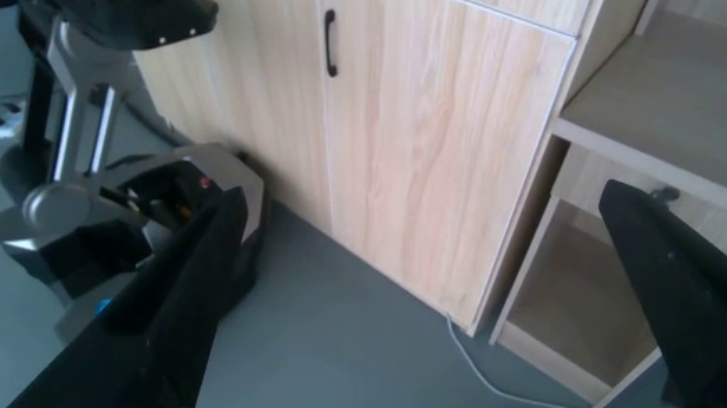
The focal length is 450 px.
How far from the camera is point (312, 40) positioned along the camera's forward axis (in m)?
0.848

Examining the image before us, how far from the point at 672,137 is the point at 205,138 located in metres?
1.174

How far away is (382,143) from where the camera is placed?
885 millimetres

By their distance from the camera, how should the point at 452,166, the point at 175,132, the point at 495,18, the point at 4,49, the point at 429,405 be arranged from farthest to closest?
the point at 4,49 > the point at 175,132 > the point at 429,405 > the point at 452,166 > the point at 495,18

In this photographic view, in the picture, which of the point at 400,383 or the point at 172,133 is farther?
the point at 172,133

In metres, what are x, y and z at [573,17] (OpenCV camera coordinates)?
(0.256, -0.227, 0.548)

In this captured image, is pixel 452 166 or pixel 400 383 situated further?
pixel 400 383

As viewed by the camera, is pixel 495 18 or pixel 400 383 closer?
pixel 495 18

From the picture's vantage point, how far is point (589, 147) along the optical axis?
622 mm

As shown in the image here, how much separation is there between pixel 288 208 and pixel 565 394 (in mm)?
845

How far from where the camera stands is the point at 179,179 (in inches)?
45.24

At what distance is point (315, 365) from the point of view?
1.058 metres

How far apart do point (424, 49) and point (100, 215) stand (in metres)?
0.695

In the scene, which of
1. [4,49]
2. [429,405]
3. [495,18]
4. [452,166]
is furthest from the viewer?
[4,49]

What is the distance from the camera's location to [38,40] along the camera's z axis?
2.282 feet

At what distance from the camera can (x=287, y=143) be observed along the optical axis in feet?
3.596

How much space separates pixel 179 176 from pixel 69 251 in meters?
0.300

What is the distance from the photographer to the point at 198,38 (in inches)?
42.40

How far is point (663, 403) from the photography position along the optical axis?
102.1 centimetres

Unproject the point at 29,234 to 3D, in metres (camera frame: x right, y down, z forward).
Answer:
(-0.743, 0.069, 1.034)

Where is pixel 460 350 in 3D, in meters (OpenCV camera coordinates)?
(0.235, 0.355, 1.078)

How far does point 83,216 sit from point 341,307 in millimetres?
598

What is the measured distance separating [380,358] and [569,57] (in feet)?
2.534
